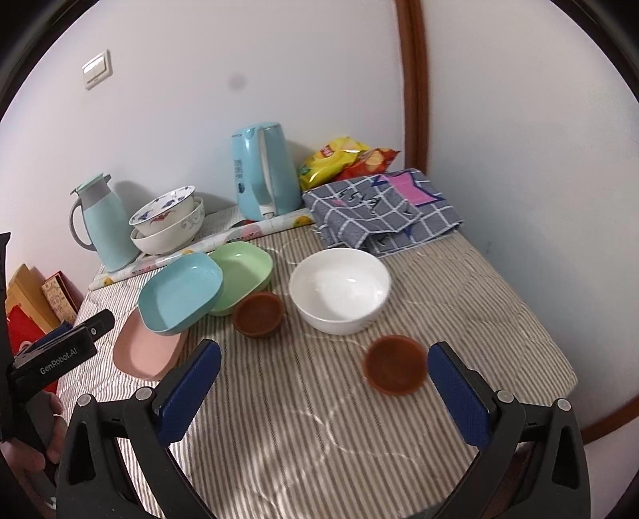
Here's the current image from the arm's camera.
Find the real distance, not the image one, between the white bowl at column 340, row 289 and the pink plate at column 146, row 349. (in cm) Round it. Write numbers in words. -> thirty-two centimetres
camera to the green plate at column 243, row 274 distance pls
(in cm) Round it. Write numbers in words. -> forty-one centimetres
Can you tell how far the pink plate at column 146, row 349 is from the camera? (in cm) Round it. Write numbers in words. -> thirty centimetres
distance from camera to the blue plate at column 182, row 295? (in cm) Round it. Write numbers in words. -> thirty-four centimetres
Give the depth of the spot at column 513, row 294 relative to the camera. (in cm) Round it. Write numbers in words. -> thirty-two centimetres
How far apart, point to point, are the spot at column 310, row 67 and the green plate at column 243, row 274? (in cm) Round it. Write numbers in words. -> fifty-two centimetres
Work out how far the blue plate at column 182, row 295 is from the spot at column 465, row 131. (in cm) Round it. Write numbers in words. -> sixty-seven centimetres
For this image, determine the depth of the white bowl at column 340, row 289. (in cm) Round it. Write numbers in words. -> thirty-four centimetres
